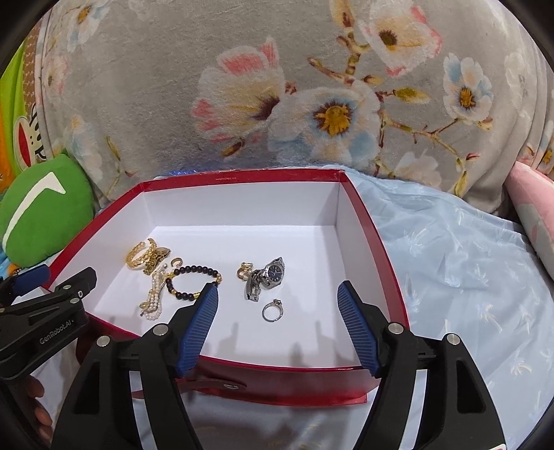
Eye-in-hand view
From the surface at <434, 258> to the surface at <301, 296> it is 8.1 inches.
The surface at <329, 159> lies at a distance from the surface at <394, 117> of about 6.3 inches.
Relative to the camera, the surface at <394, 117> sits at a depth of 12.5 inches.
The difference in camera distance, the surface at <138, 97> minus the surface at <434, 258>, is 1.8 inches.
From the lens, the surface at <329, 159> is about 15.4 inches away.
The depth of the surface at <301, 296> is 8.6 inches.
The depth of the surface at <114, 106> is 11.4 inches.
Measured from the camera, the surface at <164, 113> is 12.8 inches away.
